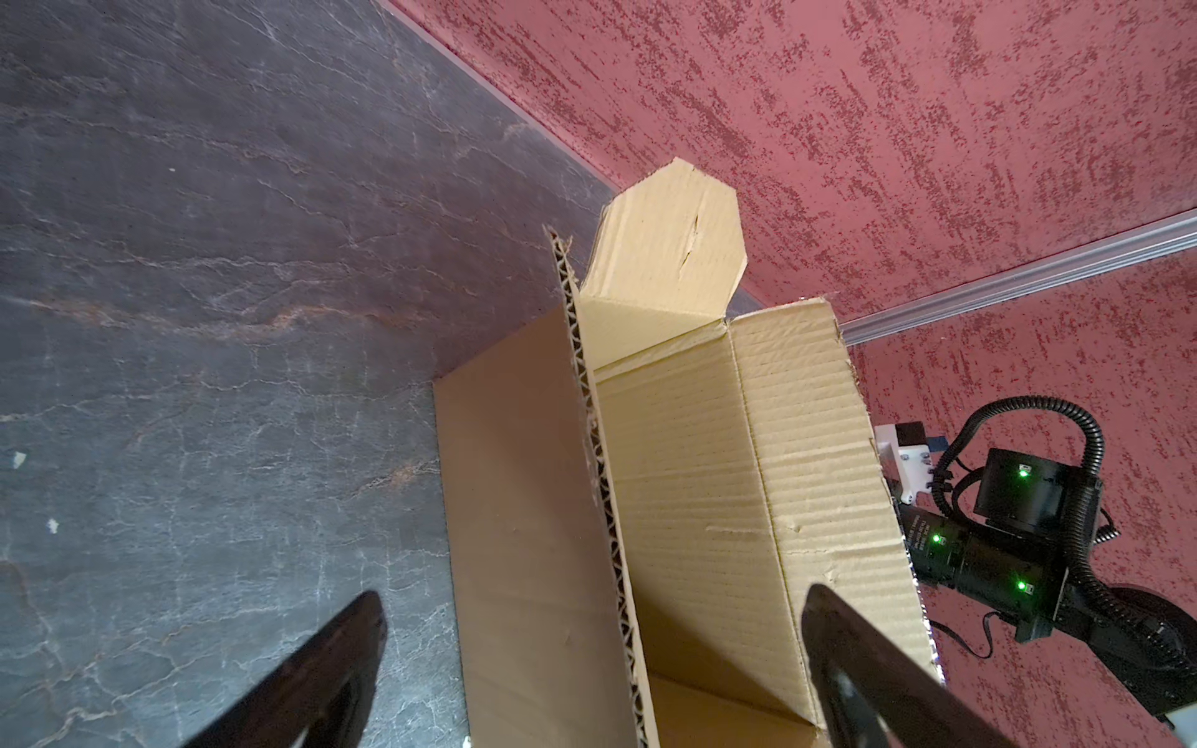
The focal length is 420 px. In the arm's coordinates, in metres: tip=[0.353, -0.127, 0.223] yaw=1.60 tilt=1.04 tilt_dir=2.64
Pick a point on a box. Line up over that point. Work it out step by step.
Box: at (663, 479)
Spot straight below the gripper: (343, 575)
Gap right in the image ≈ 0.174 m
Gap up in the image ≈ 0.056 m
Image right, in the arm's axes = (cos(yaw), sin(yaw)) = (cos(1.60), sin(1.60)) = (-0.029, 1.000)
Image up, in the arm's axes = (-sin(yaw), cos(yaw)) = (-1.000, -0.029)
Move = gap right * image right + gap up * image up = 0.174 * (-0.029, 1.000) + 0.056 * (-1.000, -0.029) = (-0.061, 0.172) m
Target = tip + move = (0.353, -0.127) + (-0.061, 0.172) = (0.292, 0.045) m
Distance to move = sqrt((-0.061)^2 + 0.172^2) = 0.182 m
Lined up to begin with (within 0.02 m)? 0.182 >= 0.02, so no
